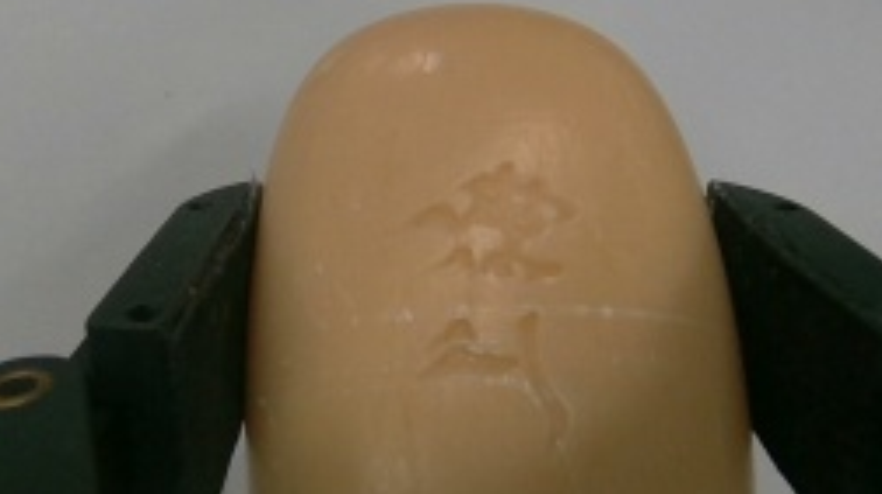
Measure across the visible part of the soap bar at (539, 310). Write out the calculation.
True size ≈ 5.3 cm
Edges: (253, 310), (729, 310)
Apparent size = 729 - 253 = 476 px
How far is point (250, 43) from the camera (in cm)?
18.2
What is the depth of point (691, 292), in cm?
8.2
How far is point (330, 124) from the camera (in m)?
0.090
